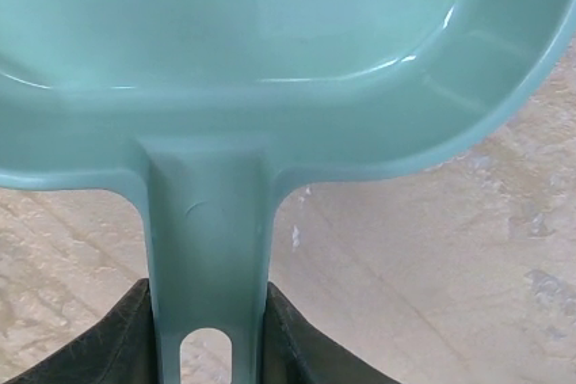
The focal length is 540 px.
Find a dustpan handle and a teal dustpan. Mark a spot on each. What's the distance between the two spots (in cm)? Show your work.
Dustpan handle: at (210, 196), depth ~ 10.7 cm
Teal dustpan: at (198, 56), depth ~ 11.8 cm
Gap in the image plane ~ 3.2 cm
Depth gap = 11.8 - 10.7 = 1.1 cm
Straight-line distance = sqrt(gap in the image plane**2 + depth gap**2) = sqrt(3.2**2 + 1.1**2) = 3.4 cm
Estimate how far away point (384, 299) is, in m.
0.219
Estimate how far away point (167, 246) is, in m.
0.111
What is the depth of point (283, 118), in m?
0.113
